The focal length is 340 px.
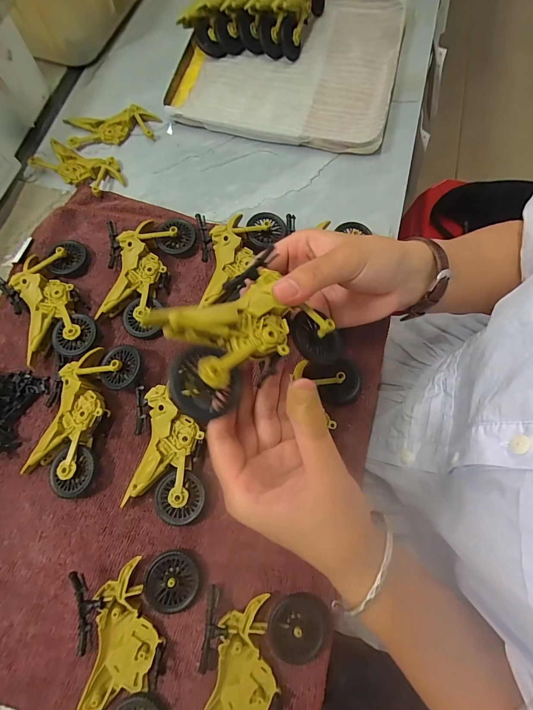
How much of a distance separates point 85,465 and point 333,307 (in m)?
0.217

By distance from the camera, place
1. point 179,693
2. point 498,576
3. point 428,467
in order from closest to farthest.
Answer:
1. point 498,576
2. point 179,693
3. point 428,467

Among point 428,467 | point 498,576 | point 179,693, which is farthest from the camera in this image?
point 428,467

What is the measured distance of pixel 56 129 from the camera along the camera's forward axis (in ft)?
1.224

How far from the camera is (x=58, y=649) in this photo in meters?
0.227

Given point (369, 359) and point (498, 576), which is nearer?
point (498, 576)

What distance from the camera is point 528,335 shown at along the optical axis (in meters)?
0.198

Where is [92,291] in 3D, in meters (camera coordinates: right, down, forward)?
(-0.160, -0.058, 0.311)

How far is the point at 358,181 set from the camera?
35.5cm

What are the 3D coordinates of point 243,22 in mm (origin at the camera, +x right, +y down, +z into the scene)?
(-26, -371, 378)

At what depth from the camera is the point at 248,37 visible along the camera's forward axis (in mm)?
388

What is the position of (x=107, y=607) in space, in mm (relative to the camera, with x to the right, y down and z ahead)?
(-107, 169, 227)

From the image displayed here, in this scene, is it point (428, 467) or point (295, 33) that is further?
point (295, 33)

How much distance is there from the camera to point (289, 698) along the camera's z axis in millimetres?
219

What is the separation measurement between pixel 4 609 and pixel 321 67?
591mm

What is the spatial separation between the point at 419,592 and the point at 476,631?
41mm

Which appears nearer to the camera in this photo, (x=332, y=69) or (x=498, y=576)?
(x=498, y=576)

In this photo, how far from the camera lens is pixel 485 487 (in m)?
0.198

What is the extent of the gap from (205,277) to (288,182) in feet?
0.462

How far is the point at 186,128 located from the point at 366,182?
20.4 centimetres

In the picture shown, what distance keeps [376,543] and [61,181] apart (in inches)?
16.75

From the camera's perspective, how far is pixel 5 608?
0.236 meters

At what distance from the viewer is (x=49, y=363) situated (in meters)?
0.289
